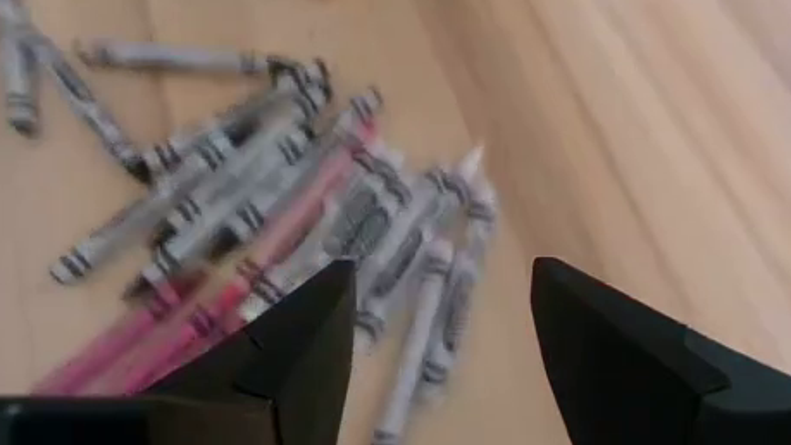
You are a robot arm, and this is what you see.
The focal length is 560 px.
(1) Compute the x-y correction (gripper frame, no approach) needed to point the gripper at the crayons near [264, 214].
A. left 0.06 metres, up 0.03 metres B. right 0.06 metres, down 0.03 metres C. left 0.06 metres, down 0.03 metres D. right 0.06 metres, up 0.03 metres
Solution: C
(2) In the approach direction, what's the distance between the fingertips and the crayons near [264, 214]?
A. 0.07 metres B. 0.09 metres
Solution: B
